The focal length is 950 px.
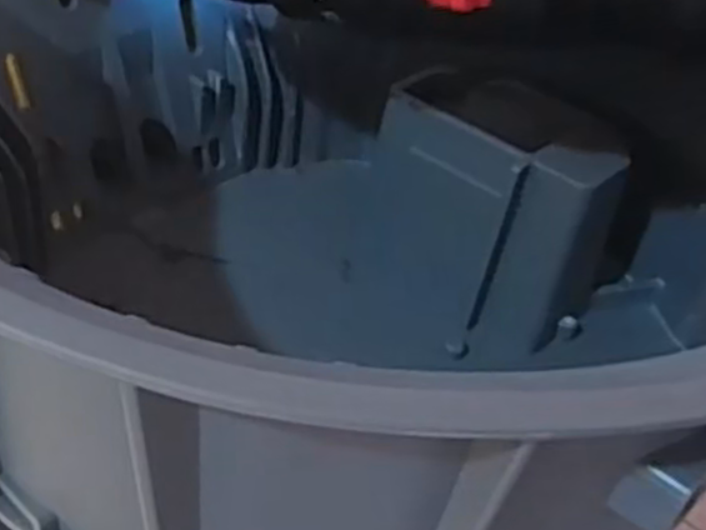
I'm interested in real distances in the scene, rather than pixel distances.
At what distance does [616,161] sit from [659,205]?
6.3cm

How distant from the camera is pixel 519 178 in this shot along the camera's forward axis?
325 mm

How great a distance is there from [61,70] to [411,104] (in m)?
0.127

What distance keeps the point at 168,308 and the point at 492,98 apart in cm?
14.7

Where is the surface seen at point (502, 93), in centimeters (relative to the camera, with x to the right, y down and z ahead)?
(5.4, -6.4, 37.3)

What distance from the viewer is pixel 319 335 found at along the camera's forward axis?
345 mm

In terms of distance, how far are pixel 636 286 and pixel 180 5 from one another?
0.208m

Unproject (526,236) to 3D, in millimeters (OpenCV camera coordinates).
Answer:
(56, -10, 335)

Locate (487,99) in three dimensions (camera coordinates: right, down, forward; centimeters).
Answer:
(4.9, -6.3, 37.8)

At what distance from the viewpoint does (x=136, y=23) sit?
360mm

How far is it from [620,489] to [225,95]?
24.8cm

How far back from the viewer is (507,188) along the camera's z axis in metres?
0.323

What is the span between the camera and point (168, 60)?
375mm

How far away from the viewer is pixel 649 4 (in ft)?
0.770

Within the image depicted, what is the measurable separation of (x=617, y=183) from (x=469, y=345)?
0.074 m

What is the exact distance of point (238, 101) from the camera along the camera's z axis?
1.310 ft

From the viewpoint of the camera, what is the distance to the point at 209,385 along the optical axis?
144 mm

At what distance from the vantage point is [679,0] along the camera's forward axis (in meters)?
0.230
